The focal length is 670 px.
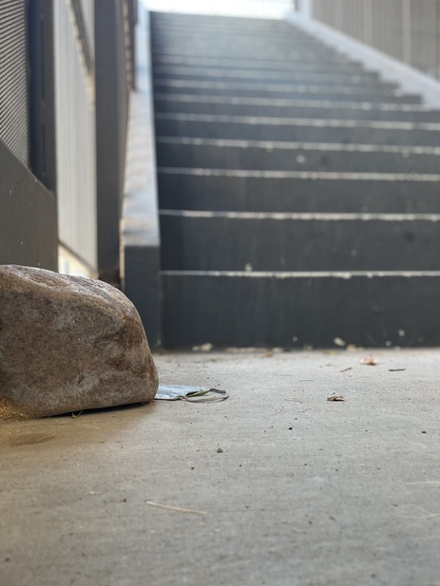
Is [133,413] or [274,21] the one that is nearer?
[133,413]

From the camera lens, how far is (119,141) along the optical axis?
3.29m

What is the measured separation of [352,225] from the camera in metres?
2.84

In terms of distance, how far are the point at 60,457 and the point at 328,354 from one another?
53.8 inches

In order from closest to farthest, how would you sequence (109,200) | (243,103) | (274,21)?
1. (109,200)
2. (243,103)
3. (274,21)

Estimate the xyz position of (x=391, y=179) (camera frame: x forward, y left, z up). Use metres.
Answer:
(3.27, -0.84, 0.55)

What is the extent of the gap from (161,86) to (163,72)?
0.48m

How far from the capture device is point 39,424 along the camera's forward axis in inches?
50.3

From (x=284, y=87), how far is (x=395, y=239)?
8.36 feet

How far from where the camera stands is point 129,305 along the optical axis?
1.47 m

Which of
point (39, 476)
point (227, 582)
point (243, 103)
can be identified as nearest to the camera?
point (227, 582)

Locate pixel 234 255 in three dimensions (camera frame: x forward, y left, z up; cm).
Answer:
(285, -6, 16)

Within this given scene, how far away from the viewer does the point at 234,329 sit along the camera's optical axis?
242 centimetres

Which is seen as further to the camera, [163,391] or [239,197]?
[239,197]

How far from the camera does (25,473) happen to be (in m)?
0.97

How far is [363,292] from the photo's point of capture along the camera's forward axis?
247cm

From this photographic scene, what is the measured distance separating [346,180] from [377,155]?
49 cm

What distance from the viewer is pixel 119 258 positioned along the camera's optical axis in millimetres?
3128

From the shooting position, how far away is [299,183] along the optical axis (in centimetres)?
329

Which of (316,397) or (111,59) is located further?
(111,59)

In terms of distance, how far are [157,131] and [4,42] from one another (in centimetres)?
239

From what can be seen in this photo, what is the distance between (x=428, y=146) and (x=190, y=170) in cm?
161

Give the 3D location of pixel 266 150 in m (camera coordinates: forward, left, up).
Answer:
(3.62, -0.25, 0.77)
